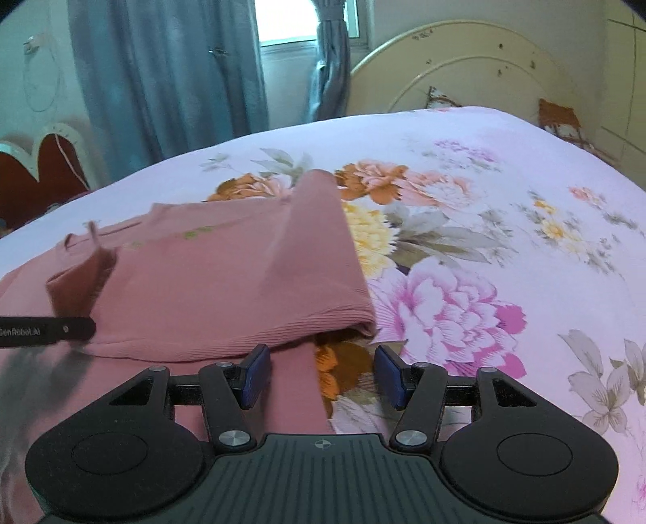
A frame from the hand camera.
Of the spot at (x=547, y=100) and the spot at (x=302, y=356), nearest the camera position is the spot at (x=302, y=356).
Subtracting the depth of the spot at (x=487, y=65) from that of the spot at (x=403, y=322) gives -90.9 centimeters.
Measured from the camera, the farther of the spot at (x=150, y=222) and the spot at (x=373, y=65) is the spot at (x=373, y=65).
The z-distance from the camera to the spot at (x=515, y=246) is 23.6 centimeters.
